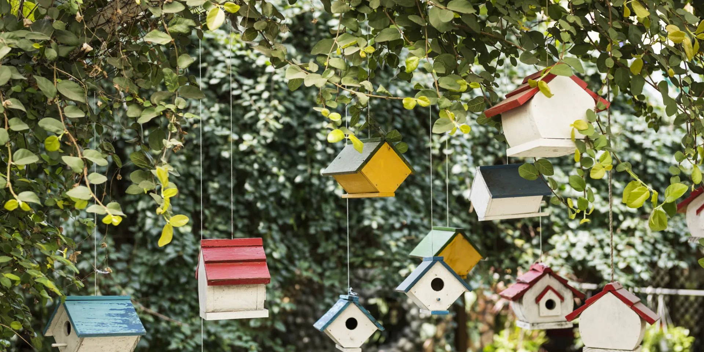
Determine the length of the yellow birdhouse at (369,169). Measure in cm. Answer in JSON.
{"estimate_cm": 21}
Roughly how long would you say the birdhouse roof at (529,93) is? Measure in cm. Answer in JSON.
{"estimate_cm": 23}
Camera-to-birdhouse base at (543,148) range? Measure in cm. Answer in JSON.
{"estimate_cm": 181}
